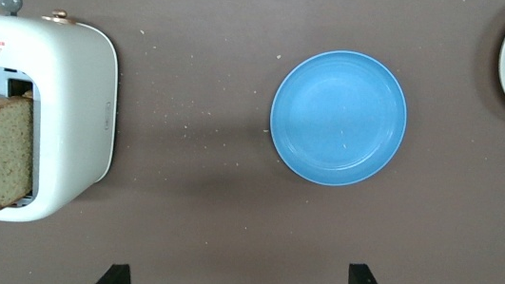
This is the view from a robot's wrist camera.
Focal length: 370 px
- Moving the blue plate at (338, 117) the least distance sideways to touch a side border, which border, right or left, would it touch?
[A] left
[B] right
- [B] right
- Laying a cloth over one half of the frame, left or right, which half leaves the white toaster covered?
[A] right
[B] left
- [B] left
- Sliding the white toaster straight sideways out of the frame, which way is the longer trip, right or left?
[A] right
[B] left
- [A] right
